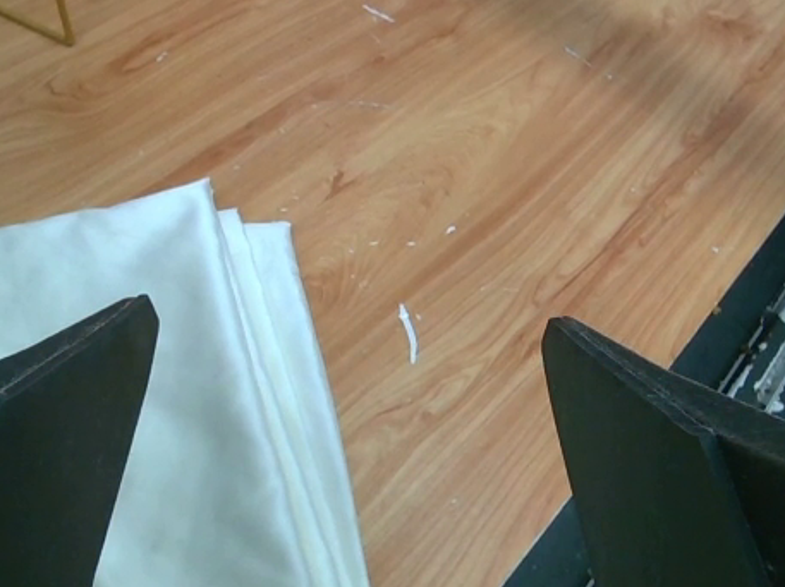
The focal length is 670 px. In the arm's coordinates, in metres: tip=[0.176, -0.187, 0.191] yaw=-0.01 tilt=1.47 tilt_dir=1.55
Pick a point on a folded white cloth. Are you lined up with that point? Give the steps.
Folded white cloth: at (196, 440)
Going straight down, the gripper lands at: (311, 496)
Error right in the picture ≈ -0.051 m
Error up in the picture ≈ 0.020 m
Picture right, in the arm's axes = (cos(yaw), sin(yaw)) = (cos(-0.01), sin(-0.01)) = (1.000, -0.010)
Picture up, in the arm's axes = (-sin(yaw), cos(yaw)) = (0.010, 1.000)
Move = error right · picture right + error up · picture up = -0.051 · (1.000, -0.010) + 0.020 · (0.010, 1.000) = (-0.051, 0.021) m
New position = tip + move = (0.176, -0.187) + (-0.051, 0.021) = (0.125, -0.166) m
Length of the move = √((-0.051)² + 0.021²) = 0.055 m
Lined up (within 0.02 m)? 0.055 ≥ 0.02, so no
